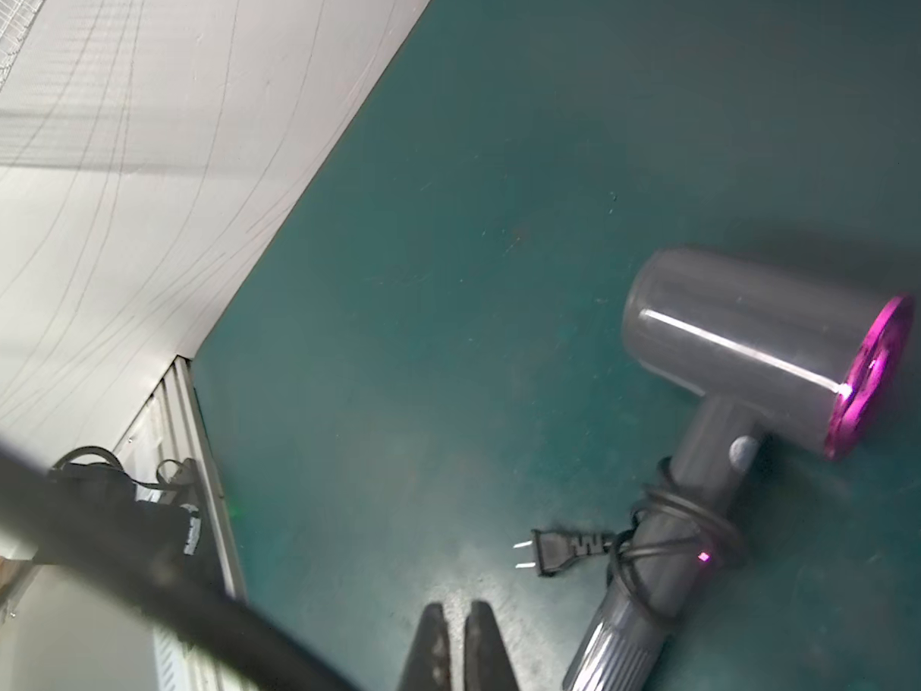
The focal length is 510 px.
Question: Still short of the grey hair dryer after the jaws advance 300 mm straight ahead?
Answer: no

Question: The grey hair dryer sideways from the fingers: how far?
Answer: right: 151 mm

